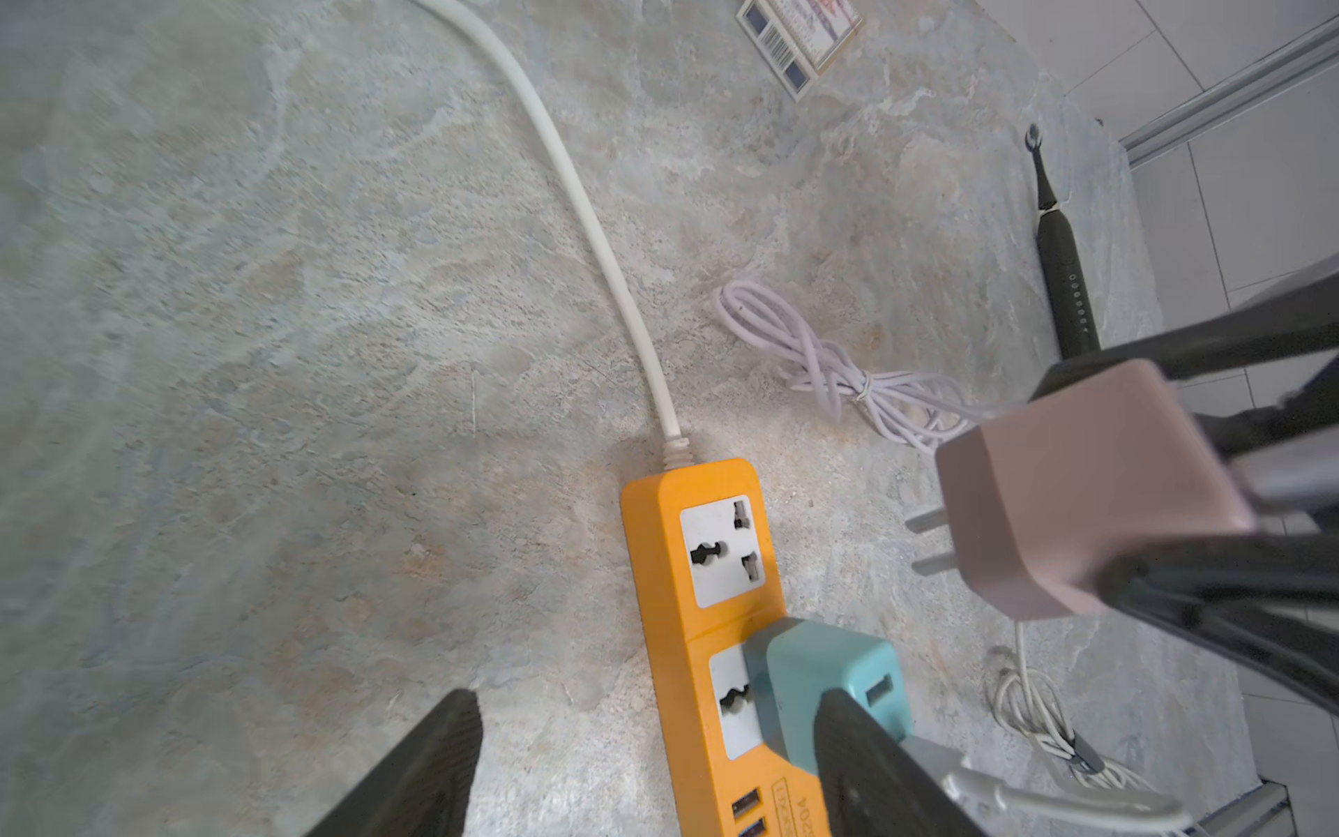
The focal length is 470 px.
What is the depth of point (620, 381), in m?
0.195
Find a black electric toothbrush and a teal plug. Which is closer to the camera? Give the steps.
Black electric toothbrush: at (1062, 271), depth ≈ 40.1 cm
Teal plug: at (806, 658), depth ≈ 14.6 cm
Depths: 14.6 < 40.1
Closer to the camera: teal plug
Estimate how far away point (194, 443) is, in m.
0.130
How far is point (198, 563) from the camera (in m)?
0.126
